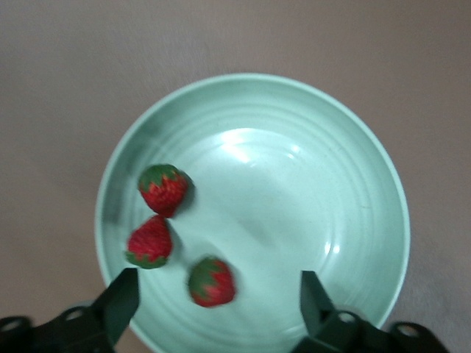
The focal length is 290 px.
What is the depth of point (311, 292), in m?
0.127
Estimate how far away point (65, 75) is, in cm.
22.6
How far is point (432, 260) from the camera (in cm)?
18.8
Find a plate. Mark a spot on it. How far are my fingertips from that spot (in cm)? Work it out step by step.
Where the fingertips would meet: at (219, 287), depth ≈ 16.4 cm
Plate: at (294, 191), depth ≈ 19.6 cm
Ahead = object depth - fingertip depth = 19.6 - 16.4 = 3.2 cm
Right of the fingertips ≈ 4.9 cm
Down from the fingertips ≈ -5.4 cm
Straight-line distance = √(ahead² + right² + down²) = √(3.2² + 4.9² + (-5.4)²) = 8.0 cm
